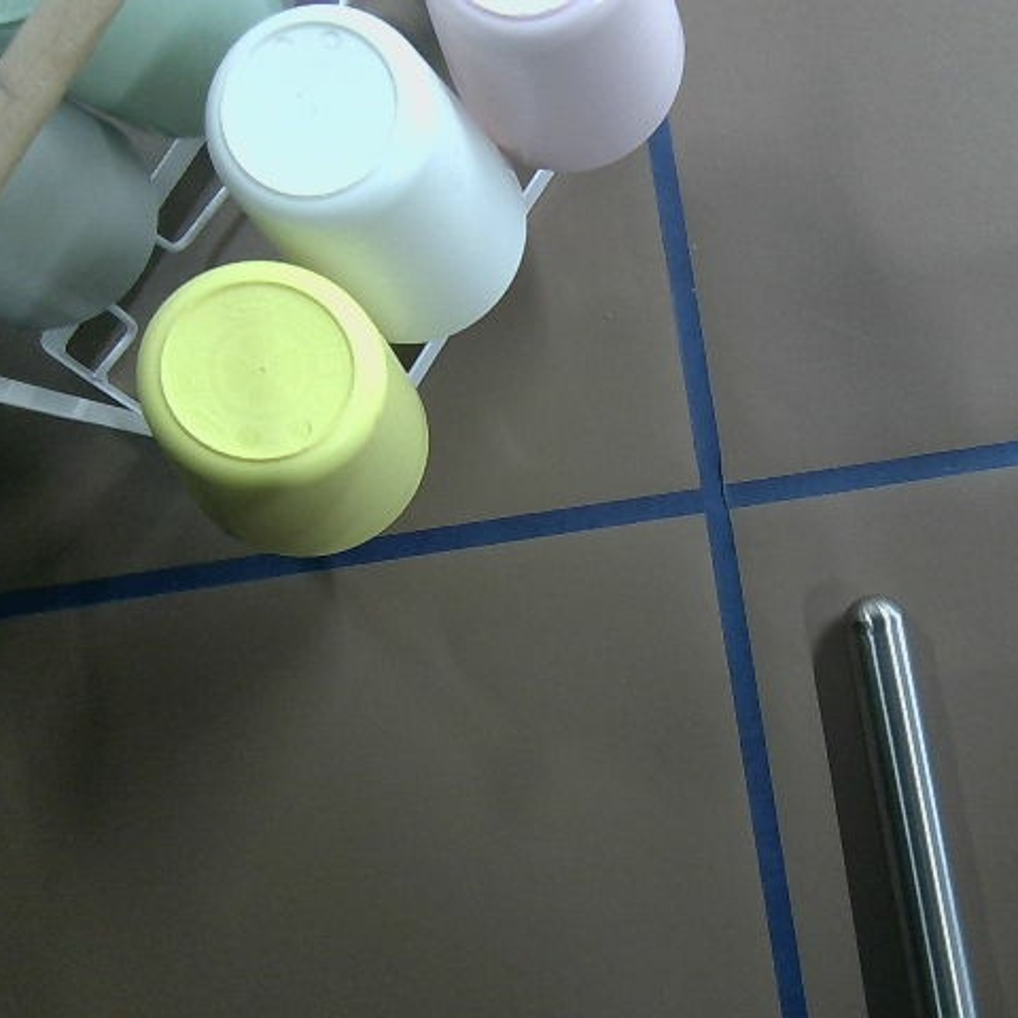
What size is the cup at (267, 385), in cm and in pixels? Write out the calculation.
Real size: about 8.7 cm
Endpoints: (195, 277), (368, 537)
Size in pixels = sqrt((368 - 195)^2 + (537 - 277)^2) = 312 px
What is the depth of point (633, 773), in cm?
38.3
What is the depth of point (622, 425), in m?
0.390
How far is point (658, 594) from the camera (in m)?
0.386
